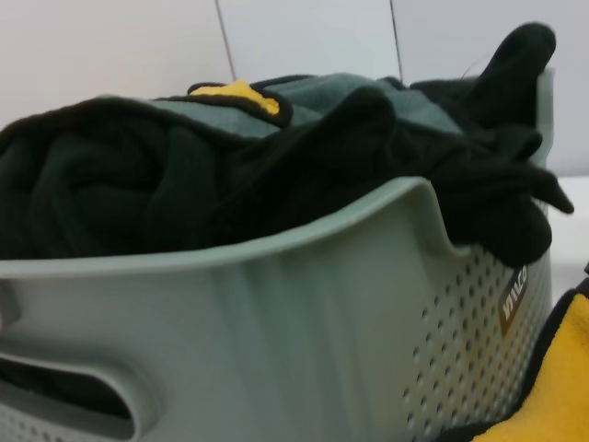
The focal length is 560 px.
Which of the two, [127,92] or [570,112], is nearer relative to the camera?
[127,92]

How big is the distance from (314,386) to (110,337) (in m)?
0.066

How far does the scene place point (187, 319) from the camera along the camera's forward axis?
0.161 meters

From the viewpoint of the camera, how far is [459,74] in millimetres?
812

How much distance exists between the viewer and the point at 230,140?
0.238 meters

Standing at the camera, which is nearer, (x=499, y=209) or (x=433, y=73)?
(x=499, y=209)

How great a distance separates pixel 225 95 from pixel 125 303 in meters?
0.197

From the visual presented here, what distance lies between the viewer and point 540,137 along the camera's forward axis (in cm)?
28.0

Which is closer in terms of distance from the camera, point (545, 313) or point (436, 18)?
point (545, 313)

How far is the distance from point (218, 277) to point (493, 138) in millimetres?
179

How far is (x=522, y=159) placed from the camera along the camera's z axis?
271 mm

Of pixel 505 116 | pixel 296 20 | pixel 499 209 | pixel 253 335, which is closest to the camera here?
pixel 253 335

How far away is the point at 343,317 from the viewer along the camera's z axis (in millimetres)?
165

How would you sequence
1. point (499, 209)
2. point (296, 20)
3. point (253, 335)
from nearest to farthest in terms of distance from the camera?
point (253, 335)
point (499, 209)
point (296, 20)

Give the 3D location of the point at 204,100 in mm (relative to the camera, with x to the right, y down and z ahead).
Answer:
(-49, -72, 327)

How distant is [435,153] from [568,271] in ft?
1.216

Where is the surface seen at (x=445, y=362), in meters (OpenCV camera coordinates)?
(0.060, 0.053, 0.215)

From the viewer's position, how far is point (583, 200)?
651mm

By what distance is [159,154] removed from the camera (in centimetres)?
22.0

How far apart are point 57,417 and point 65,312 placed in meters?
0.047

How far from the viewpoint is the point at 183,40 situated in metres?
0.484

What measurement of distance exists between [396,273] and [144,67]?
0.341 metres

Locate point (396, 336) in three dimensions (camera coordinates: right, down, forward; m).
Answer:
(0.036, 0.038, 0.187)
